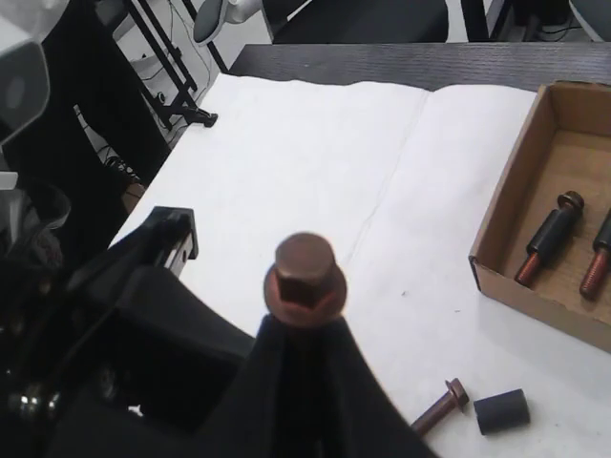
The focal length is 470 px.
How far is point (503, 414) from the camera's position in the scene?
0.307 metres

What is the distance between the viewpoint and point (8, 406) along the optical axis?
4.76 inches

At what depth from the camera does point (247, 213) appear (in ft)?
1.794

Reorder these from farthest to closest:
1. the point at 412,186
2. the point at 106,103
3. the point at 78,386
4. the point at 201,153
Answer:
1. the point at 106,103
2. the point at 201,153
3. the point at 412,186
4. the point at 78,386

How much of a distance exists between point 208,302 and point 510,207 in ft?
1.014

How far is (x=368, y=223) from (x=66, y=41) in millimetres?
972

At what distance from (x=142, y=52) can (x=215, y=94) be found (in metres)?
1.788

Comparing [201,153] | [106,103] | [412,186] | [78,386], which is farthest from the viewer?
[106,103]

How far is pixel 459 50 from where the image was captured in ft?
1.841

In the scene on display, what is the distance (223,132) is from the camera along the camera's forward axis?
0.674m

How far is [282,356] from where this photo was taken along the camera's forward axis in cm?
9.9

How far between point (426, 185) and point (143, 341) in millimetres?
361

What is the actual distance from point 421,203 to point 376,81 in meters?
0.220

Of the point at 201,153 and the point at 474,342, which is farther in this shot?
the point at 201,153

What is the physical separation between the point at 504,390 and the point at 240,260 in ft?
0.947

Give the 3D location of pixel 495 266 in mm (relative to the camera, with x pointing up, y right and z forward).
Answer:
(-45, 145, 371)

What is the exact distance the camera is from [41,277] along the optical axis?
5.52 inches

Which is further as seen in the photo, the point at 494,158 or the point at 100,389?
the point at 494,158

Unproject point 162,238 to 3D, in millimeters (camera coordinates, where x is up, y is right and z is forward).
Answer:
(-11, -54, 174)

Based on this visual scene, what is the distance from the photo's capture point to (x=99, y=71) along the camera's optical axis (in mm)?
1193

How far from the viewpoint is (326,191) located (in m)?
0.509

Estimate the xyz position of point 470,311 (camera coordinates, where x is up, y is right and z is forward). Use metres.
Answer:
(-0.079, 0.123, 0.362)

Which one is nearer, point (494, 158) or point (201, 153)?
point (494, 158)
